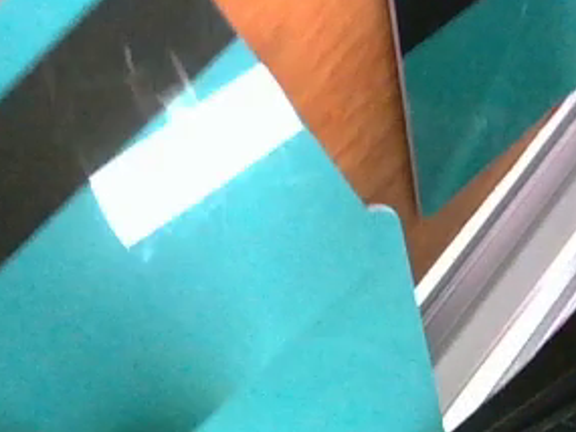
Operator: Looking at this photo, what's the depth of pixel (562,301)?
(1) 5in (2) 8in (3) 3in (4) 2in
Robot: (2) 8in
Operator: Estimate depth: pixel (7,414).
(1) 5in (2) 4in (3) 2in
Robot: (2) 4in
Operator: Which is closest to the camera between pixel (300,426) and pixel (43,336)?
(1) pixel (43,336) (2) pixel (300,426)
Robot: (1) pixel (43,336)
